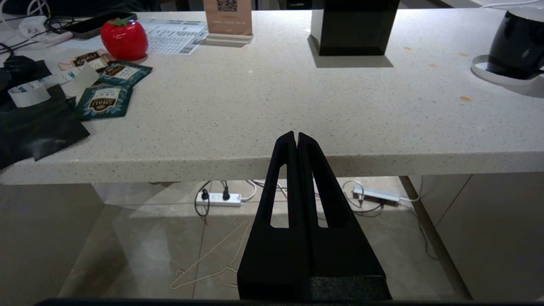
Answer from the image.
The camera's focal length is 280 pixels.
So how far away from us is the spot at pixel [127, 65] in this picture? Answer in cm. 49.3 cm
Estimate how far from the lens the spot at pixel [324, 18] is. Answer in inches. 19.3 in
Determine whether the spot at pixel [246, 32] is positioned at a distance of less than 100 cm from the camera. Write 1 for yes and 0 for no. 1
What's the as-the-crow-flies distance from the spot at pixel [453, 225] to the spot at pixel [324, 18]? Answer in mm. 903 mm
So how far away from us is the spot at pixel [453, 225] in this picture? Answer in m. 0.994 m
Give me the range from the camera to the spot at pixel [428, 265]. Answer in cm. 110.2 cm
